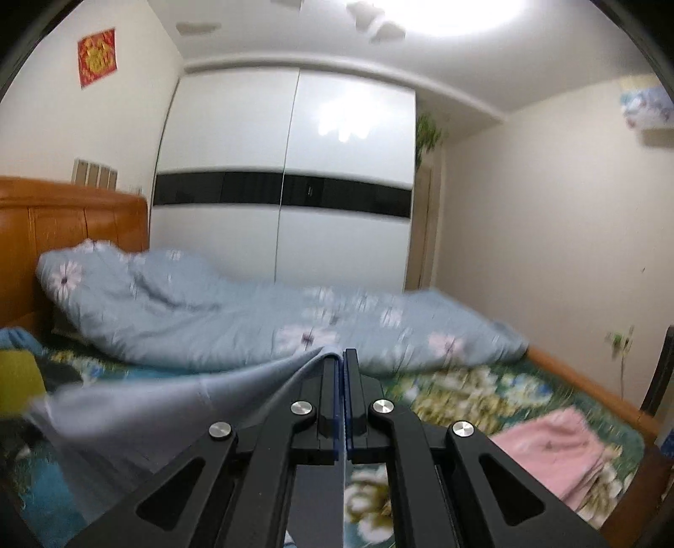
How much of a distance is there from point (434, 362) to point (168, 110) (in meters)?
2.54

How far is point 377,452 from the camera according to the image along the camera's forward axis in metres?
0.07

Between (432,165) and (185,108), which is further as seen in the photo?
(432,165)

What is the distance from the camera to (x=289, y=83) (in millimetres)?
1579

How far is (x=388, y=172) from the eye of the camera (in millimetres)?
1880

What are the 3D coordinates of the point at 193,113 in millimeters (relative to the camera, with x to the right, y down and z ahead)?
(-1151, -1432, 1490)

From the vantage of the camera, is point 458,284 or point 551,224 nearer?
point 551,224

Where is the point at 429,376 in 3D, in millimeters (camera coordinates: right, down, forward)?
(285, 262, 719)

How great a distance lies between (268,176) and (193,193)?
1.942ft

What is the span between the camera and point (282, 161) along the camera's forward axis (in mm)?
1729

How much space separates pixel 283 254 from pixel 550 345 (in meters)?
2.27

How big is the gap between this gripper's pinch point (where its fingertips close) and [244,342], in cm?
67.4

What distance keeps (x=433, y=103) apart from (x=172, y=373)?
9.720ft

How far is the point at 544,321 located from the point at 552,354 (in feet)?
0.95

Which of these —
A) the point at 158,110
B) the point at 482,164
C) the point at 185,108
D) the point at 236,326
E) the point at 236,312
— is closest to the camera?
the point at 236,326

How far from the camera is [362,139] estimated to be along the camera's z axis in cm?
178.8

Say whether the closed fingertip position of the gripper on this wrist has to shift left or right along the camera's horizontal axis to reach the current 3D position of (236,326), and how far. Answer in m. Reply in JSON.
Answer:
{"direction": "left", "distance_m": 0.336}

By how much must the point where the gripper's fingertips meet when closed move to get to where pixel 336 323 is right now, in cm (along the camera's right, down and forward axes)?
(0.1, 8.4, 79.5)

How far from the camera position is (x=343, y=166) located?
1.81m

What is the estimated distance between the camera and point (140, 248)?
4.318ft

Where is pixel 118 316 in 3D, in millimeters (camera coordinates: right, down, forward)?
(-717, 87, 627)

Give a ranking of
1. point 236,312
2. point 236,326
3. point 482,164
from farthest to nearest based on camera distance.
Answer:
point 482,164 → point 236,312 → point 236,326

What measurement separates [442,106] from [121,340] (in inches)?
120.86

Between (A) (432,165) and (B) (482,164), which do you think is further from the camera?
(A) (432,165)

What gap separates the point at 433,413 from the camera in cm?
54.2

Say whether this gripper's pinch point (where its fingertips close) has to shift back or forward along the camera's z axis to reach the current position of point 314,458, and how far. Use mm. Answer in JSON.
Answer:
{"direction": "back", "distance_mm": 63}

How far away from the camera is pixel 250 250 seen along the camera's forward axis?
1.82 meters
